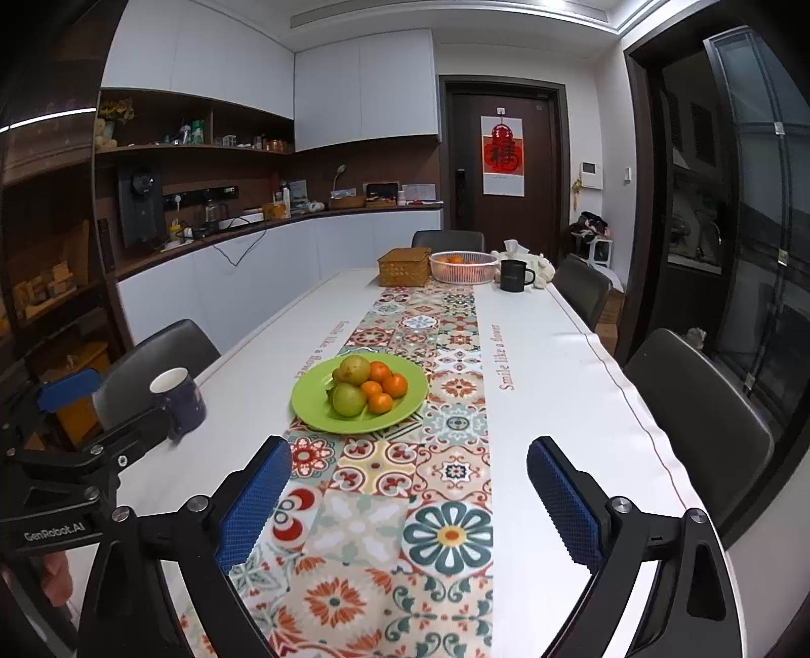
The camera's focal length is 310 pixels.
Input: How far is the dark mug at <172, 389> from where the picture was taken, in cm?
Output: 37.8 cm
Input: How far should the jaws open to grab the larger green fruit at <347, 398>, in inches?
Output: 2.0 in
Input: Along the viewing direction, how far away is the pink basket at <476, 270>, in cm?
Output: 103.7 cm
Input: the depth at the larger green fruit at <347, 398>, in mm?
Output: 432 mm
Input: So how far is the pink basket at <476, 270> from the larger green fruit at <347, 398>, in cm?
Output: 76.3 cm
